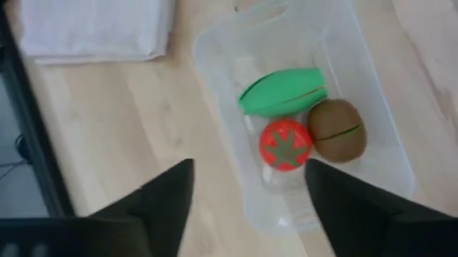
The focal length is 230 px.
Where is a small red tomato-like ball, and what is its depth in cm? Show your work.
Pixel: (285, 140)
Opposite edges: (273, 121), (296, 167)
Apparent span = √((296 − 273)² + (167 − 121)²) = 51 px
Physical span ≈ 5.2 cm
Depth = focal length × physical span ÷ apparent span = 230 × 5.2 ÷ 51 = 23.5 cm
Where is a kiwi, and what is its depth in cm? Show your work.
Pixel: (334, 121)
Opposite edges: (325, 100), (349, 160)
Apparent span = √((349 − 325)² + (160 − 100)²) = 65 px
Physical span ≈ 6.0 cm
Depth = focal length × physical span ÷ apparent span = 230 × 6.0 ÷ 65 = 21.2 cm
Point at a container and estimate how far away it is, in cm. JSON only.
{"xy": [290, 33], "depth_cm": 26.4}
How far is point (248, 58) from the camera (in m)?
0.276
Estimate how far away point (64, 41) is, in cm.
31.7
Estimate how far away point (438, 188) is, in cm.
23.4
